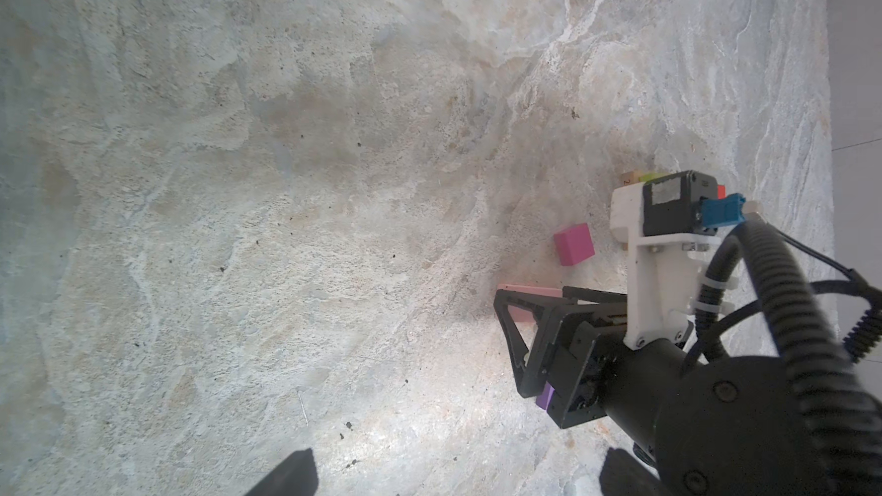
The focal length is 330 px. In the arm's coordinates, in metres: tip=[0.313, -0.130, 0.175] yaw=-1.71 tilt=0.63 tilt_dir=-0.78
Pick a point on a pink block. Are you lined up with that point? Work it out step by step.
Pink block: pixel (573, 240)
Where the gripper would land if lowered vertically: (364, 354)
Offset right in the image ≈ 0.182 m
Offset up in the image ≈ 0.086 m
Image right, in the arm's axes = (cos(yaw), sin(yaw)) = (cos(-1.71), sin(-1.71)) = (-0.139, -0.990)
Image up, in the arm's axes = (-sin(yaw), cos(yaw)) = (0.990, -0.139)
Move = offset right × image right + offset up × image up = 0.182 × (-0.139, -0.990) + 0.086 × (0.990, -0.139) = (0.060, -0.192) m
New position = tip + move = (0.313, -0.130) + (0.060, -0.192) = (0.373, -0.322) m
Distance to move = √(0.060² + (-0.192)²) = 0.201 m
Lined up (within 0.02 m)? 0.201 ≥ 0.02, so no
